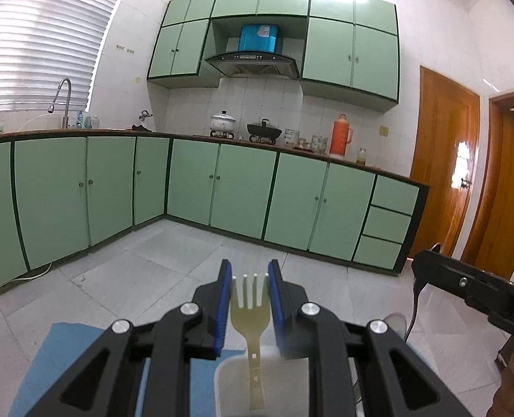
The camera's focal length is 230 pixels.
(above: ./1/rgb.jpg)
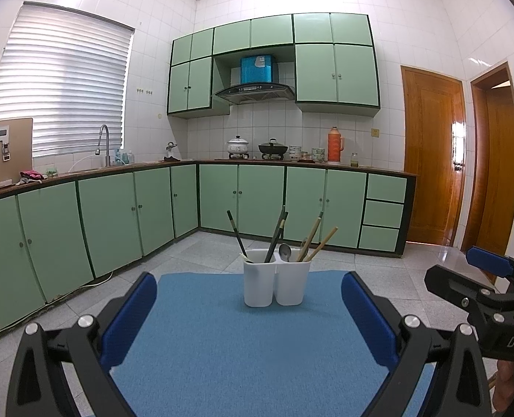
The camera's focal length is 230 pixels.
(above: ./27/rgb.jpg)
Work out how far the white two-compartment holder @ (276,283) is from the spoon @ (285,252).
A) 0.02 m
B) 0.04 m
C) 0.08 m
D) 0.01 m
C
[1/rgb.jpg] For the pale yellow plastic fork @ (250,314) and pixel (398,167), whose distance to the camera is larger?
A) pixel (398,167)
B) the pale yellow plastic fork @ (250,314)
A
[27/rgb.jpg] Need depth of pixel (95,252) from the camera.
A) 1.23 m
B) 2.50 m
A
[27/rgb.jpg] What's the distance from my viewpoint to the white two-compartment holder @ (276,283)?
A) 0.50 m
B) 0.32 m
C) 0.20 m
A
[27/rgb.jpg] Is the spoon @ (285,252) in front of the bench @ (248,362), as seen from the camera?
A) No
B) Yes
A
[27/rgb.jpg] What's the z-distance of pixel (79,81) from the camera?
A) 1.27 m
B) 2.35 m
A
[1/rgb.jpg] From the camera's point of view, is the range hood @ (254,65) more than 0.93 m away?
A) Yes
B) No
A
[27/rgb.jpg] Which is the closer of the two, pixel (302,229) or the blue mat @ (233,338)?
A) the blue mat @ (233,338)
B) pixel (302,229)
A
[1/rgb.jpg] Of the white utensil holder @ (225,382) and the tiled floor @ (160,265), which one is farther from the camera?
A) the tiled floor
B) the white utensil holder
A
